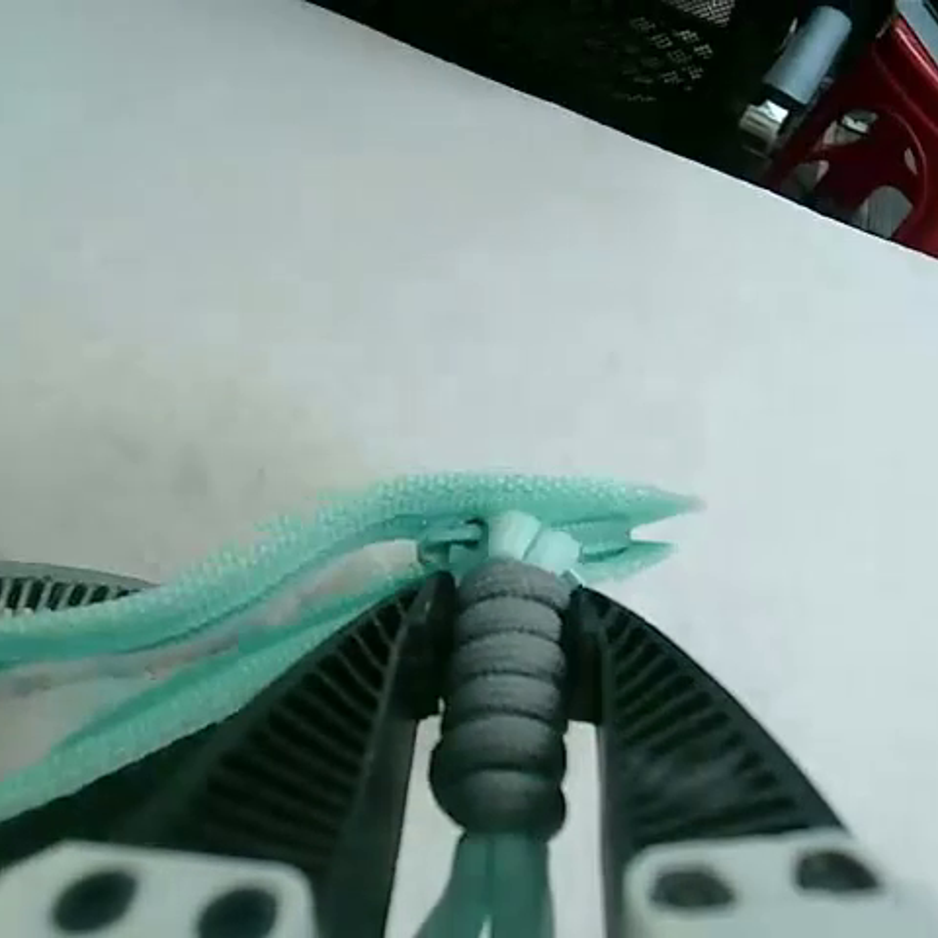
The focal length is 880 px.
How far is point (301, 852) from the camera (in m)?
0.084
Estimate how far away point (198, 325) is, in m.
0.352
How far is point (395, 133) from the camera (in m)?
0.410
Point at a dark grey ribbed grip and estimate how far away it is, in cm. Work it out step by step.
Pixel: (501, 761)
Endpoints: (445, 698), (563, 700)
Size in pixels = √((563 − 445)² + (700 − 698)²) = 118 px
Real size ≈ 1.7 cm
Distance = focal length × real size / size in pixels = 880 × 1.7 / 118 = 12.7 cm
